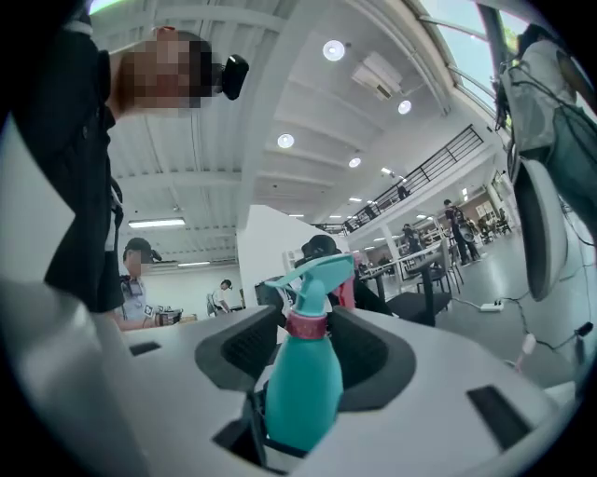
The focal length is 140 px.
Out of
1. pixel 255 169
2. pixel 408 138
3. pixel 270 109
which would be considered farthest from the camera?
pixel 408 138

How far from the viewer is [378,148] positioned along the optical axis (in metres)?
5.236

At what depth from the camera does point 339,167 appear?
21.149ft

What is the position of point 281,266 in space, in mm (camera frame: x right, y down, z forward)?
(-610, 804, 3801)

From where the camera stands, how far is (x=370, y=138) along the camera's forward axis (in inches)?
198.46

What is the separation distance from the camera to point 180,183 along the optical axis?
1.602 meters

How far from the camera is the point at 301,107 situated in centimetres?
356.2

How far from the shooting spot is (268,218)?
4.309 metres

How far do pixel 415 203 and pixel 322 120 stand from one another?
454.1 centimetres

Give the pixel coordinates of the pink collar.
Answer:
[306,325]

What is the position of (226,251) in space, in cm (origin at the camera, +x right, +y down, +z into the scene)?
(-280.0, 48.2, 471.8)

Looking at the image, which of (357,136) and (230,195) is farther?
(357,136)

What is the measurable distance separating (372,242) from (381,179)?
3321 millimetres

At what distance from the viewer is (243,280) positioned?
2801mm

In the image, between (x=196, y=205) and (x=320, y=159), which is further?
(x=320, y=159)

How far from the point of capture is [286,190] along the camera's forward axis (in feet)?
23.364

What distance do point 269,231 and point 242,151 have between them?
2.623m

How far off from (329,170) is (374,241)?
168.90 inches
